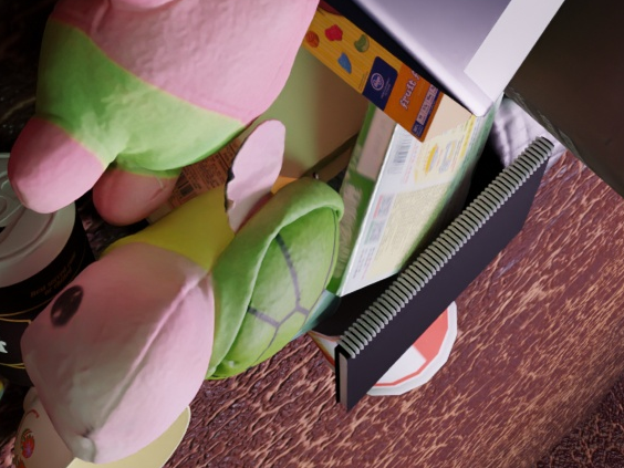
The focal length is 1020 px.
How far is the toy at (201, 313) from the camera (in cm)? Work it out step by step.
Edges: (52, 423), (334, 189)
Actual span ≈ 18.3 cm
Apparent span = √((334 - 52)² + (423 - 189)²) = 366 px
Depth = focal length × actual span / apparent span = 1020 × 18.3 / 366 = 51.0 cm
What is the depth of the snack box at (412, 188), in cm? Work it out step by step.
Edges: (495, 103), (329, 290)
Actual span ≈ 15.9 cm
Apparent span = √((495 - 329)² + (290 - 103)²) = 250 px
Depth = focal length × actual span / apparent span = 1020 × 15.9 / 250 = 64.9 cm
